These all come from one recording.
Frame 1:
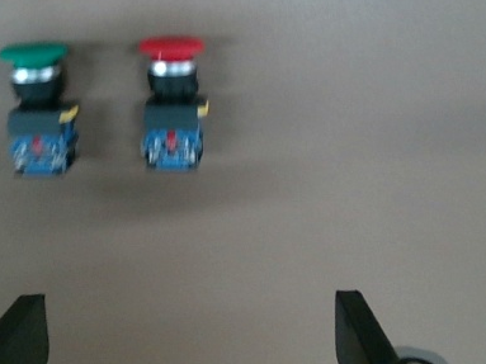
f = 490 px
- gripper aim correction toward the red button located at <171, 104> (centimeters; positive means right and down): [-1.9, -5.5]
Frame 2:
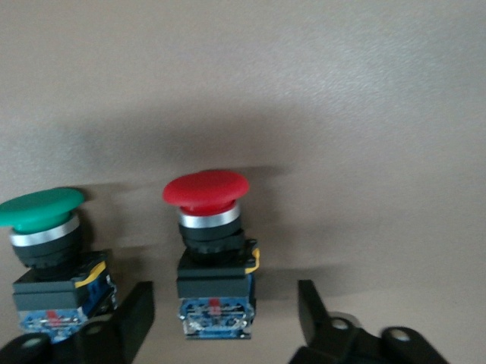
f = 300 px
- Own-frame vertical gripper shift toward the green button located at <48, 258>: up
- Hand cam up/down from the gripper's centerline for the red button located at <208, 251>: up
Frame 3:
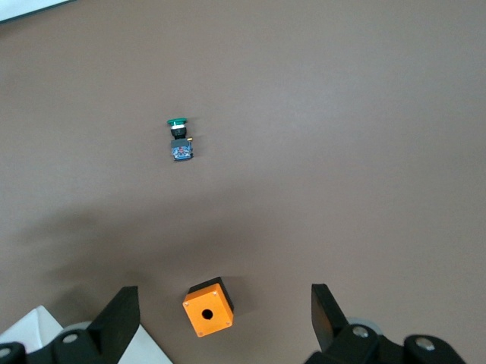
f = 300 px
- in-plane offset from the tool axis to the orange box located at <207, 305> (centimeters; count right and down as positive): [-5.8, +21.9]
